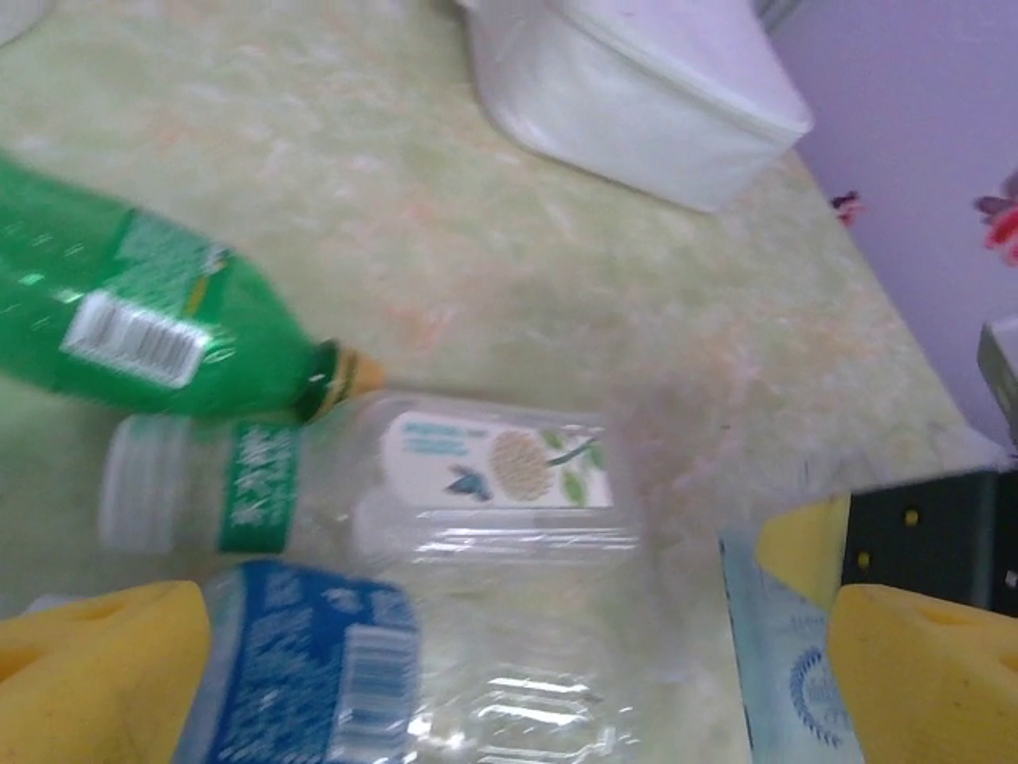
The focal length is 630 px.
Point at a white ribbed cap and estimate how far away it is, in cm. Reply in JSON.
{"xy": [143, 478], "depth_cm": 16.7}
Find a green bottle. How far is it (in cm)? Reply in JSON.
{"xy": [129, 311], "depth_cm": 16.7}
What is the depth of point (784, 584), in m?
0.21
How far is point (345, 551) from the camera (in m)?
0.18
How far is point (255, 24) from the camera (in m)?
0.33
